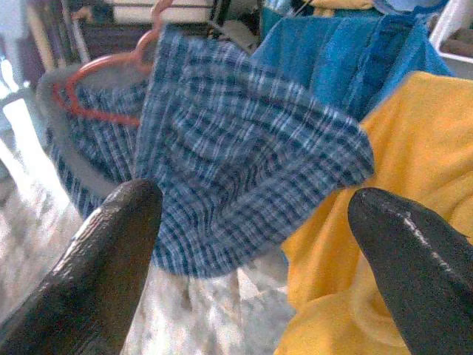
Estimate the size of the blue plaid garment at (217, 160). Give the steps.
Real span ≈ 21.7 cm
Endpoints: (136, 142), (336, 188)
Span in pixels = √((336 - 136)² + (188 - 142)²) = 205 px
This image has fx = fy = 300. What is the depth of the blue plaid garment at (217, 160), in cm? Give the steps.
Depth = focal length · real span / span in pixels = 300 · 21.7 / 205 = 31.8 cm
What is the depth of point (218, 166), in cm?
31.8
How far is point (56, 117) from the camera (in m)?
0.330
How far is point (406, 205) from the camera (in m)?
0.078
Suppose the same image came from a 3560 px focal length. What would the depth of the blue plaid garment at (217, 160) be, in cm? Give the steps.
Depth = focal length · real span / span in pixels = 3560 · 21.7 / 205 = 376.8 cm
